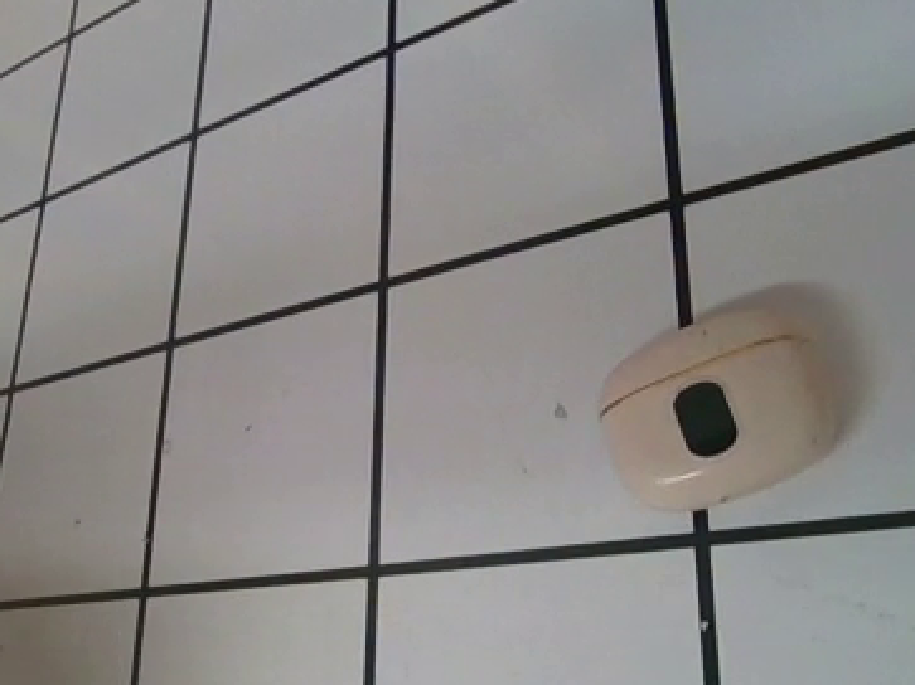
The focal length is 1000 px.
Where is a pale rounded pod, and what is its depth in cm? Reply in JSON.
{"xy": [714, 414], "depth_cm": 23.8}
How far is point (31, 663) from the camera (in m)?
0.390
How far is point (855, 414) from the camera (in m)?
0.242
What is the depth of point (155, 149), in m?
0.445
